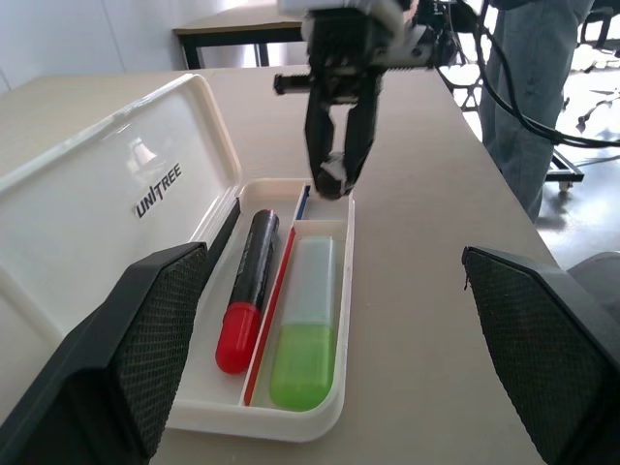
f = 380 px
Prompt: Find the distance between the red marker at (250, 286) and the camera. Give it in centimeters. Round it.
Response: Close to 20 cm.

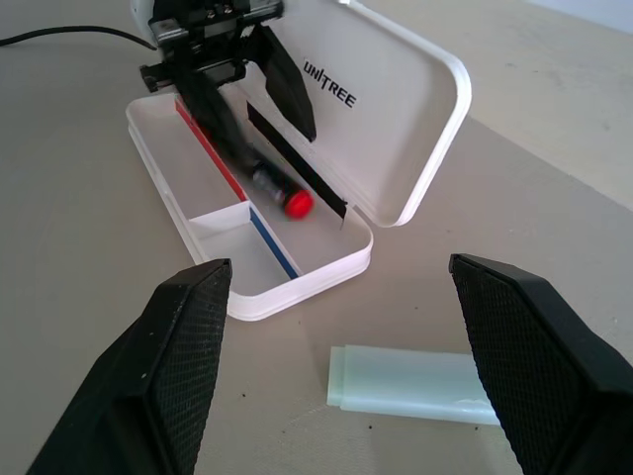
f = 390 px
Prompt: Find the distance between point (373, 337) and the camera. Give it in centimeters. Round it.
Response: Close to 18 cm.

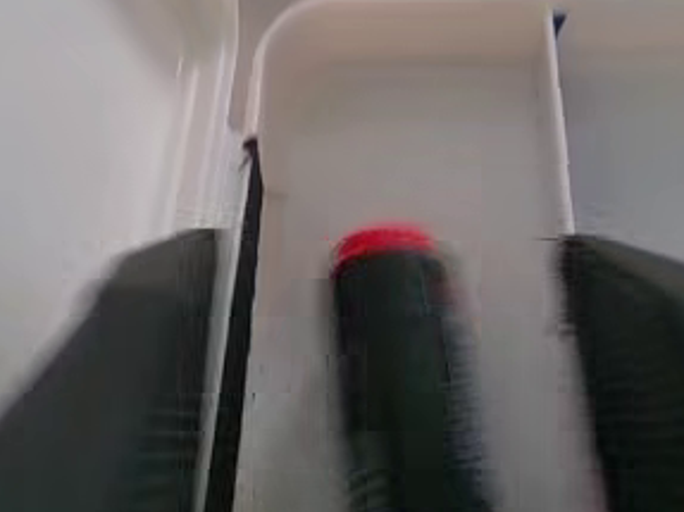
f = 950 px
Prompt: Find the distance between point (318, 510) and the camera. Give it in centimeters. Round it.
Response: Close to 12 cm.

